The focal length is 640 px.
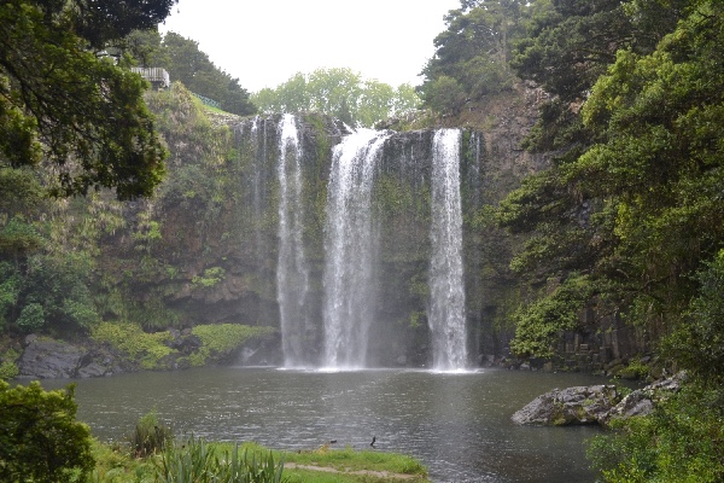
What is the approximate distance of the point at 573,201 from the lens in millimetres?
14211

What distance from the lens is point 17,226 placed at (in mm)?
32656

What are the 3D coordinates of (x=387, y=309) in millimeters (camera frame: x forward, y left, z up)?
(38125, -1540, -4048)

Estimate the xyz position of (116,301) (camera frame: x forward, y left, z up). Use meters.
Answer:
(37.91, 14.50, -3.53)

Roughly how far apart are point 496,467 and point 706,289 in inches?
254

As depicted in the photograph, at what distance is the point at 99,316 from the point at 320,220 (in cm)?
1394

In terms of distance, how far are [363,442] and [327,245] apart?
79.1ft

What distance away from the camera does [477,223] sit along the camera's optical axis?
1431 inches

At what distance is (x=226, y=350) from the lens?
37.5 m

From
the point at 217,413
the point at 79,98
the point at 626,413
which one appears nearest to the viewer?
the point at 79,98

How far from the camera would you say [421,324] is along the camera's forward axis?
37031mm

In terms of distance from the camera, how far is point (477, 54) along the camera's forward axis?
4425 centimetres

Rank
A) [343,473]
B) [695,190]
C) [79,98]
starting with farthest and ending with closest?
[343,473]
[695,190]
[79,98]

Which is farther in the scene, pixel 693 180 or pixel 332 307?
pixel 332 307

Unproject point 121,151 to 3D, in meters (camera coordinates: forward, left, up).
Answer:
(6.24, 2.34, 0.87)

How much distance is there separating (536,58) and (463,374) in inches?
669

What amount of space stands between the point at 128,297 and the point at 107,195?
6307 mm

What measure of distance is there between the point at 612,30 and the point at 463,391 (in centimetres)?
1352

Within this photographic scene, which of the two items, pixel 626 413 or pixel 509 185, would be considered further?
pixel 509 185

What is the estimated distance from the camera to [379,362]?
37188mm

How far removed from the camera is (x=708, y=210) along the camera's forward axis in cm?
859

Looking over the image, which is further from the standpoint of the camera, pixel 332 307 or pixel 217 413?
pixel 332 307

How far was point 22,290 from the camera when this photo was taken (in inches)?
1297
